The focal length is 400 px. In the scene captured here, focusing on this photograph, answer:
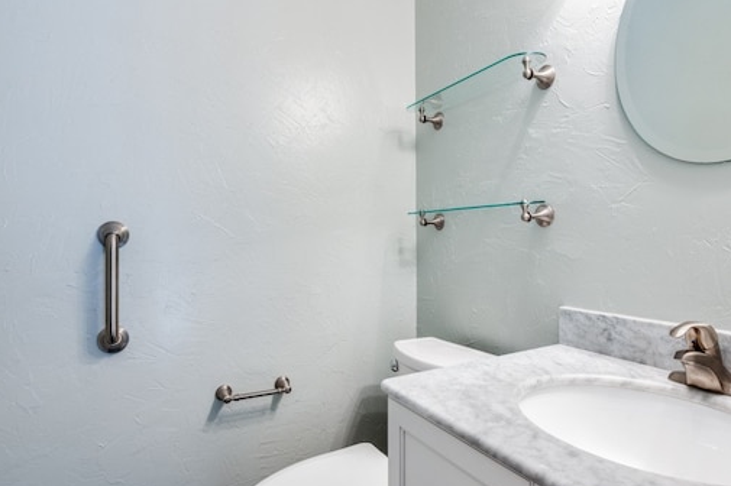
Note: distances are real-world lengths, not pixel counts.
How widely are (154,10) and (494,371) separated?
1.30 metres

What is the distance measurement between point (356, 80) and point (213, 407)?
1.17 meters

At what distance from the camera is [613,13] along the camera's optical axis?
851mm

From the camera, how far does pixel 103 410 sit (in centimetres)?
111

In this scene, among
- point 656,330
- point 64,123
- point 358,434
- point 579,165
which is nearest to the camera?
point 656,330

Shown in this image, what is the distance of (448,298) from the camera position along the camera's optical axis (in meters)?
1.36

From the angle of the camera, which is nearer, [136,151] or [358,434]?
[136,151]

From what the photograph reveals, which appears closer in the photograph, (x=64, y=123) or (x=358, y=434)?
(x=64, y=123)

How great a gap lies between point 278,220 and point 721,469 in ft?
3.90

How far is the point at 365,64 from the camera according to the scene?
57.1 inches

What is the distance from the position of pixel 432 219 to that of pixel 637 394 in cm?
88

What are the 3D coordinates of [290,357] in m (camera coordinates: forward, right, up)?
(1.32, -0.24, -0.38)

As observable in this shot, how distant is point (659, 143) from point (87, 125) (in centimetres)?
136

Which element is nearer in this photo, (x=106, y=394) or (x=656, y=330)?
(x=656, y=330)

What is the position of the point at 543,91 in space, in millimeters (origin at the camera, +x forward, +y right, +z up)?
(1005, 464, 390)

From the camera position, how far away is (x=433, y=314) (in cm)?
144

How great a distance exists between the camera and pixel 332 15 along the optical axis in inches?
54.9

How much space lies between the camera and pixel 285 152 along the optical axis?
132cm

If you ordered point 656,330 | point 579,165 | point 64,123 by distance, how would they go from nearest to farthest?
point 656,330 → point 579,165 → point 64,123

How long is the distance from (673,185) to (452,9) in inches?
38.2

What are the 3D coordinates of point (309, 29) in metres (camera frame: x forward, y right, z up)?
(1.36, -0.18, 0.70)

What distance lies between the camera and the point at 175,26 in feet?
3.97

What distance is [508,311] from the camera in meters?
1.10
